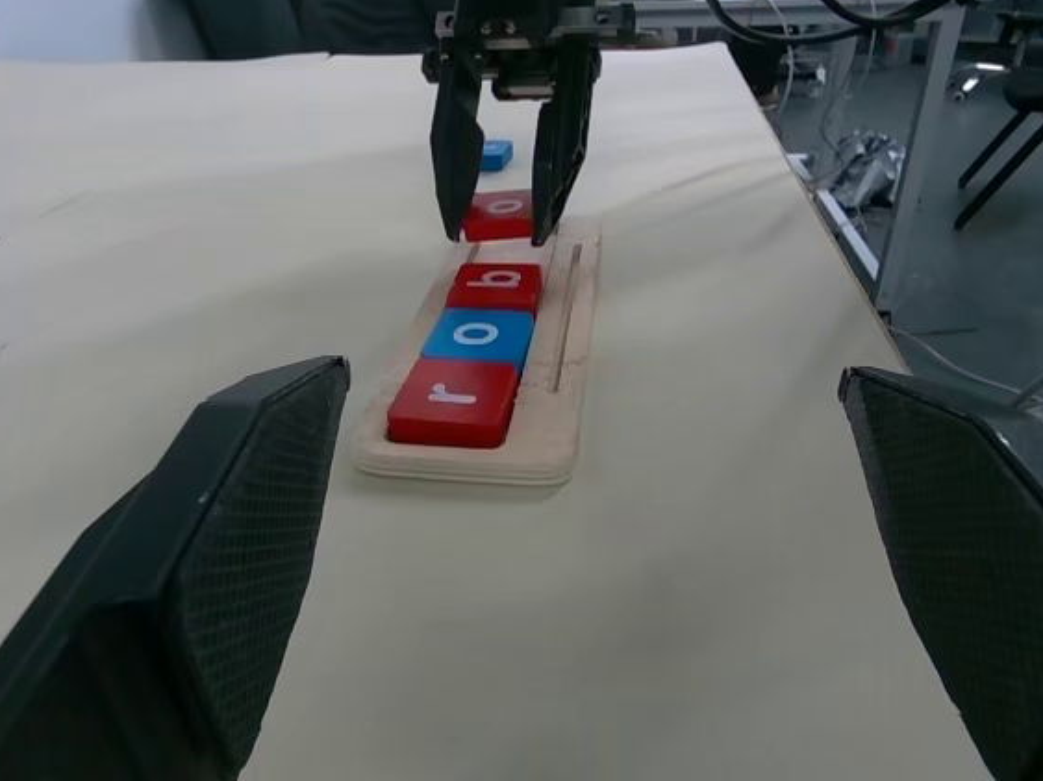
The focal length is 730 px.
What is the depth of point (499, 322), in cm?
22.7
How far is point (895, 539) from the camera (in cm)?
8.7
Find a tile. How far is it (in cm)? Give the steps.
Pixel: (451, 402)
Opposite edges: (396, 399), (512, 407)
Size in the image = √((512 - 396)² + (407 - 399)²) = 116 px
Real size ≈ 3.1 cm
Distance = focal length · real size / size in the image = 730 · 3.1 / 116 = 19.5 cm
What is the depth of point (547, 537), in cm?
17.1
